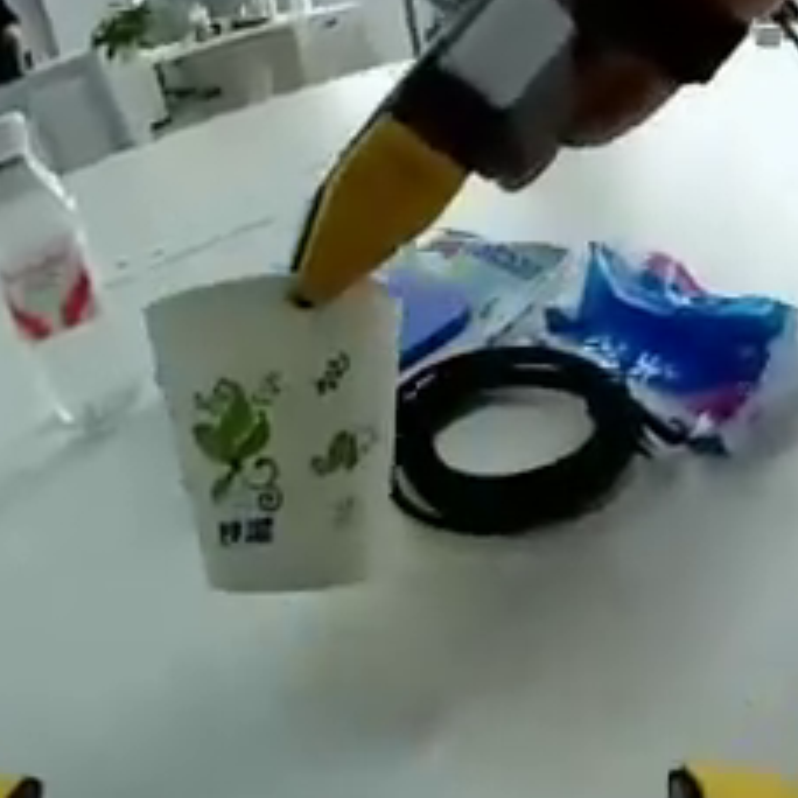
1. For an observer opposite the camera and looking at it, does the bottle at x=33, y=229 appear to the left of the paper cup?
no
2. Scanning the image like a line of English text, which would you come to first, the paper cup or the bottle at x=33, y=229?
the bottle
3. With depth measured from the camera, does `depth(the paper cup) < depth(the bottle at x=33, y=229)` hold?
yes
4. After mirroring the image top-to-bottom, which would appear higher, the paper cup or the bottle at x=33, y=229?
the paper cup
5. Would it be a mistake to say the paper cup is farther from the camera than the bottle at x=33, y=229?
yes
